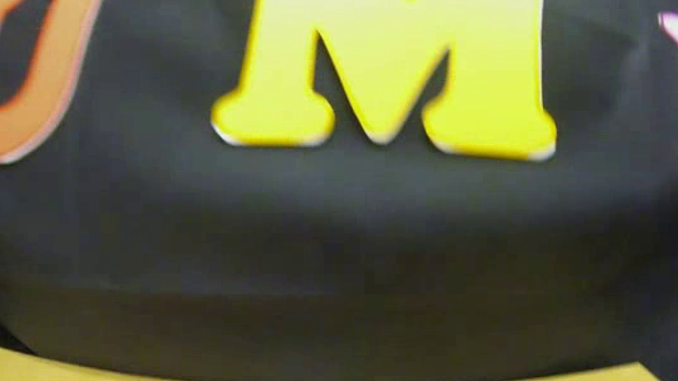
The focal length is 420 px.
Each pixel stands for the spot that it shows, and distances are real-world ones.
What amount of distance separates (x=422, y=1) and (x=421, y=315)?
0.418m

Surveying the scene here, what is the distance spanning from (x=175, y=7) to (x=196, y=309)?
401 mm

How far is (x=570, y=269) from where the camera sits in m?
0.448

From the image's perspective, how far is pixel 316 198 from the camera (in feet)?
1.396

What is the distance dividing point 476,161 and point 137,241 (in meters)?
0.394

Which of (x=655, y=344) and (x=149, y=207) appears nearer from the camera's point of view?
(x=149, y=207)

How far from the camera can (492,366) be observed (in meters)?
0.481

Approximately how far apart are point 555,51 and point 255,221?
0.410 metres

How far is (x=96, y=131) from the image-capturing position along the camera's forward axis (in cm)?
40.8

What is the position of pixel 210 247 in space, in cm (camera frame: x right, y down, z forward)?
(-14.3, 6.7, 43.2)

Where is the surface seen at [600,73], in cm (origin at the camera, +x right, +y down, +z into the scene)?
(31.5, -18.3, 41.8)

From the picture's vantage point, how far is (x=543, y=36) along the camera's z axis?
1.357 feet

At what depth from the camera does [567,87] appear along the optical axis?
418 mm

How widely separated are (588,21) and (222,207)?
1.673 ft

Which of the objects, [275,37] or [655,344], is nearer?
[275,37]

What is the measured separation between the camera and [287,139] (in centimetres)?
41.9

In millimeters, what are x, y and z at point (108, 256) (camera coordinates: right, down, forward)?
(-280, 77, 430)

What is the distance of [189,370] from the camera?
1.574ft

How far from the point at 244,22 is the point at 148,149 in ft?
0.604

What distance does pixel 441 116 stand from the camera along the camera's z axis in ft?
1.379

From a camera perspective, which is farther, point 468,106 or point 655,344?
point 655,344
